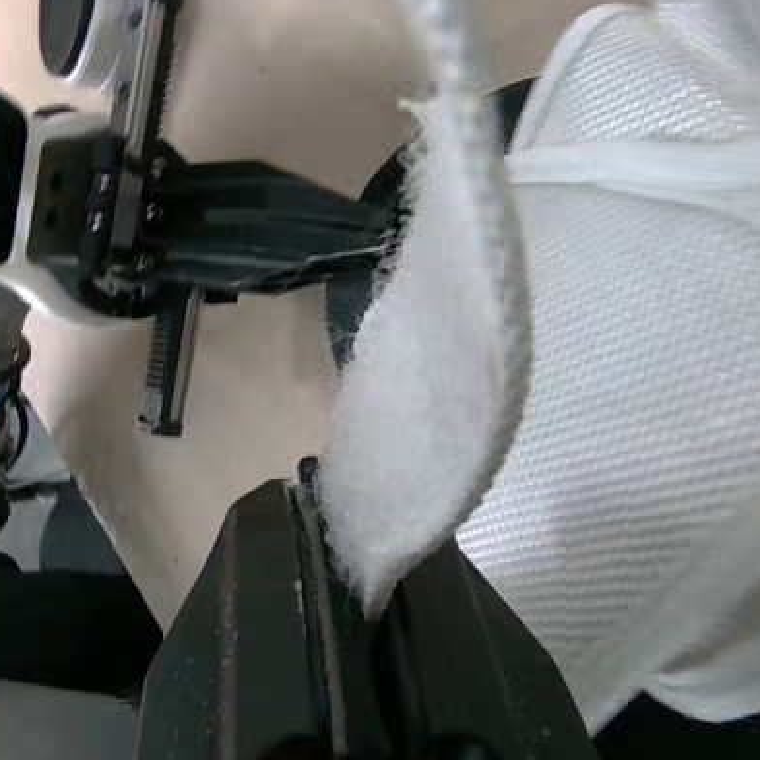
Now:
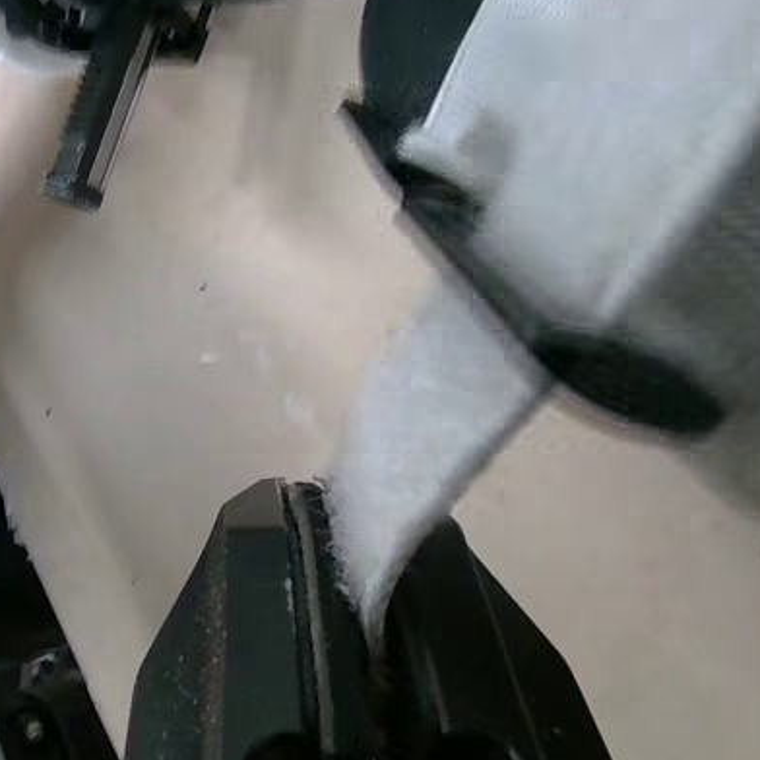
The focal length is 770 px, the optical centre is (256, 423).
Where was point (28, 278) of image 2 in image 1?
[140, 438]
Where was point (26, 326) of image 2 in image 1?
[145, 477]
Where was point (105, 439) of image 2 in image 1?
hidden
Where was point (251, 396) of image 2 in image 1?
hidden
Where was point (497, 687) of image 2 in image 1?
on the gripper
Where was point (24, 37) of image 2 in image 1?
[109, 308]
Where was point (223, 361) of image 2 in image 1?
hidden
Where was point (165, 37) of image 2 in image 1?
[212, 289]
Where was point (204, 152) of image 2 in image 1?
[257, 362]
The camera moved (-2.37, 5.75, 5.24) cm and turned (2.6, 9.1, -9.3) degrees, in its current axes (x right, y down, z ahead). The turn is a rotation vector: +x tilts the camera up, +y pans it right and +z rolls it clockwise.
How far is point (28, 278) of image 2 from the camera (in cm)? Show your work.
Match in image 1: (140, 438)
Lens distortion: small
With the camera's turn undone = (140, 438) rotated by (-2.6, -9.1, 9.3) degrees = (7, 444)
Shift in y = 444 - 278 = 166 px
Pixels from centre = 444 - 423 = 21 px
Depth = (focal length * move down - pixels from centre * move ahead) / shift = (770 * 5.75 - 21 * 5.24) / 166 = (4427.5 - 110.04) / 166 = 4317.46 / 166 = 26.0 cm
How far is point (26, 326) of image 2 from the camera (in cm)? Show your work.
Match in image 1: (145, 477)
Lens distortion: small
With the camera's turn undone = (145, 477) rotated by (-2.6, -9.1, 9.3) degrees = (5, 485)
Shift in y = 485 - 326 = 159 px
Pixels from centre = 485 - 423 = 62 px
Depth = (focal length * move down - pixels from centre * move ahead) / shift = (770 * 5.75 - 62 * 5.24) / 159 = (4427.5 - 324.88) / 159 = 4102.62 / 159 = 25.8 cm
